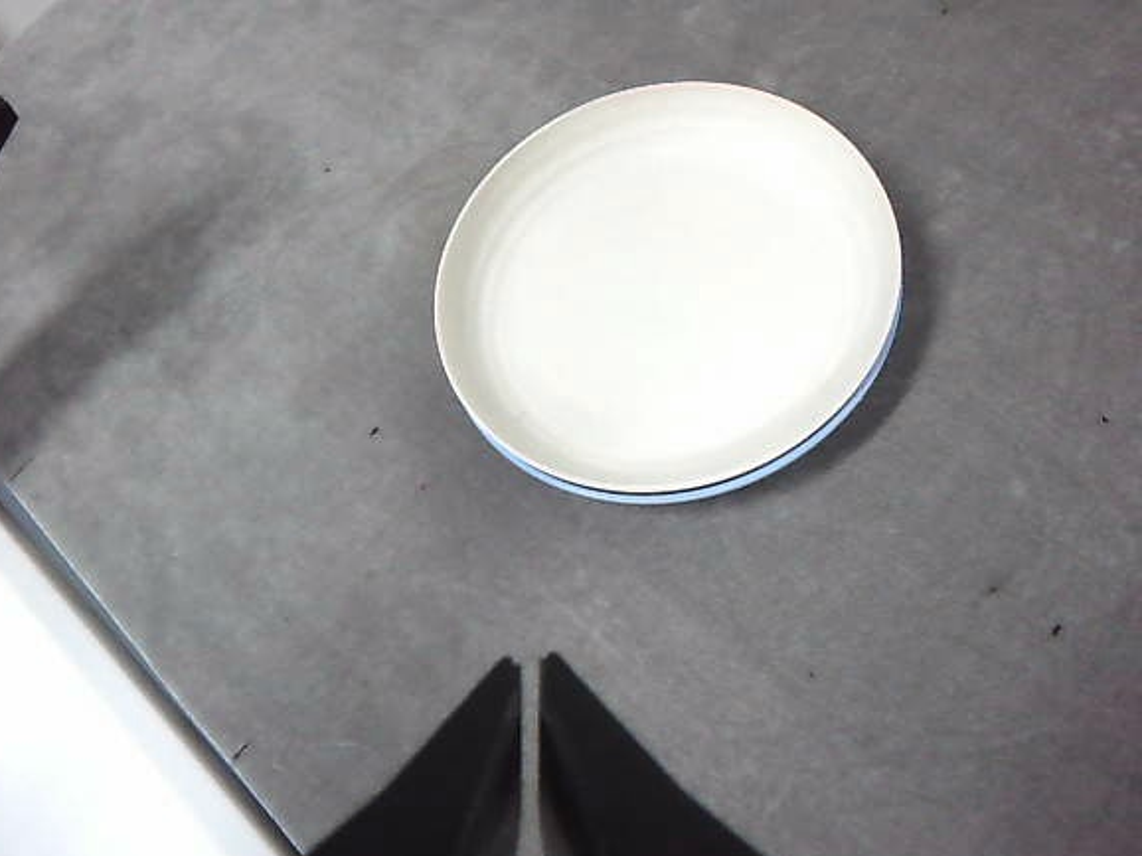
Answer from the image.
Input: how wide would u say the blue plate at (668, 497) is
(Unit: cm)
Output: It measures about 20.6 centimetres.
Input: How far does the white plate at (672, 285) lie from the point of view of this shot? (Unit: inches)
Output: The white plate at (672, 285) sits about 16.4 inches away.
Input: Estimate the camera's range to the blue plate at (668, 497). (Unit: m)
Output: The camera is 0.366 metres from the blue plate at (668, 497).
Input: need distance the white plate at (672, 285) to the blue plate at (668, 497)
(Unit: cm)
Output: Around 11.0 centimetres.
